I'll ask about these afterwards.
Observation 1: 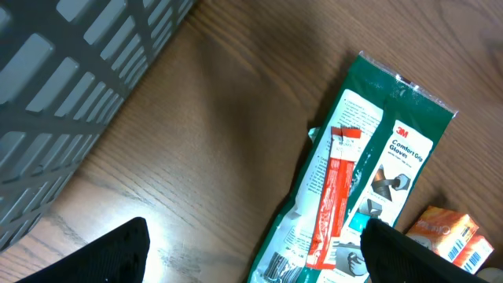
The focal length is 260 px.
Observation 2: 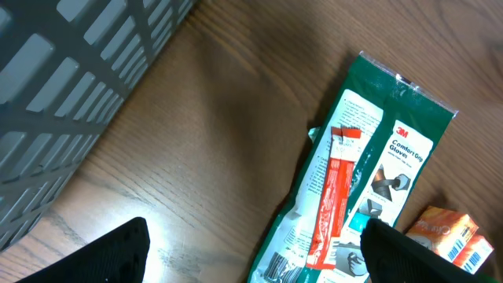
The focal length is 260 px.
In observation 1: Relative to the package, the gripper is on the left.
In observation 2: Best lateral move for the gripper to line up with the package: right.
